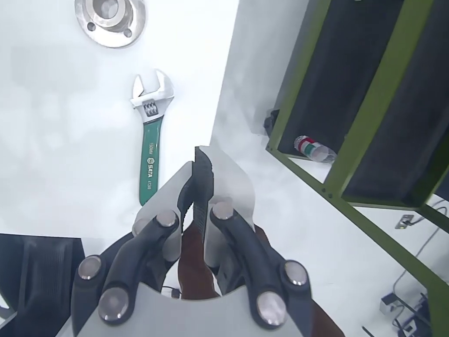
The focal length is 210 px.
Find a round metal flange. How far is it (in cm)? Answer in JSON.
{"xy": [109, 5], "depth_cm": 16.3}
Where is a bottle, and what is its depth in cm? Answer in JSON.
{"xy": [318, 152], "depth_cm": 71.3}
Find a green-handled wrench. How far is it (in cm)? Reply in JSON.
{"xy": [151, 104], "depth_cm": 20.4}
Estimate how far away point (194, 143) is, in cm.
23.3
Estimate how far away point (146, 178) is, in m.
0.236
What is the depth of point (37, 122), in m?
0.205
